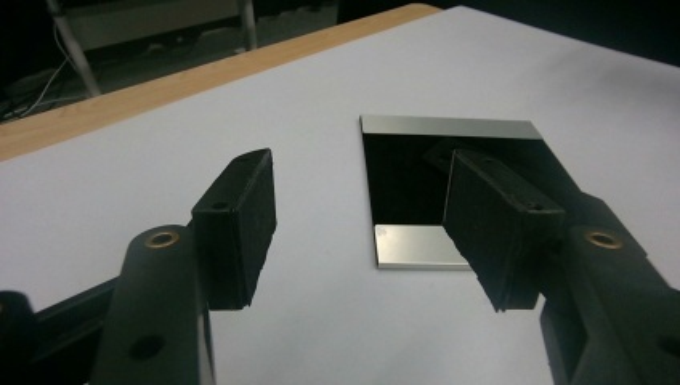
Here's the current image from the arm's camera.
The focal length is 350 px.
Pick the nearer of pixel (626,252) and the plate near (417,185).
Pixel (626,252) is closer.
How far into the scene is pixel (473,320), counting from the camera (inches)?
7.2 inches.
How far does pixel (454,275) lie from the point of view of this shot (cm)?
Looks like 20.4 centimeters.
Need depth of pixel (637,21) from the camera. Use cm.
It's roughly 49.9 centimeters from the lens.
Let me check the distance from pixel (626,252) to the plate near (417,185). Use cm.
Looks like 19.7 centimeters.
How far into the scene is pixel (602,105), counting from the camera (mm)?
Somewhere near 382 millimeters.
